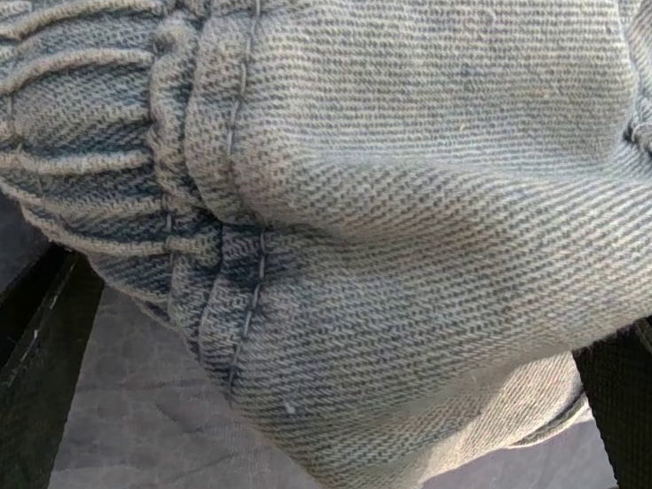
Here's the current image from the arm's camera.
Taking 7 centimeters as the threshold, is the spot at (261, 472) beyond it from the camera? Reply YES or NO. YES.
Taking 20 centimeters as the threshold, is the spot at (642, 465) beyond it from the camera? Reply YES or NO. NO.
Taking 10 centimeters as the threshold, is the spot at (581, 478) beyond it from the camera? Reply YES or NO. YES.
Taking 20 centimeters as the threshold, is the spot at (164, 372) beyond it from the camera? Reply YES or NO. NO.
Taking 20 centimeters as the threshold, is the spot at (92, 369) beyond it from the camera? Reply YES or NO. NO.
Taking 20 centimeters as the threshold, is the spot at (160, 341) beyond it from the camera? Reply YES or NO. NO.
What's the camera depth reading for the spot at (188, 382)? 13.1 centimeters.
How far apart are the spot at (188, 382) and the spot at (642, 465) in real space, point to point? 9.0 centimeters.
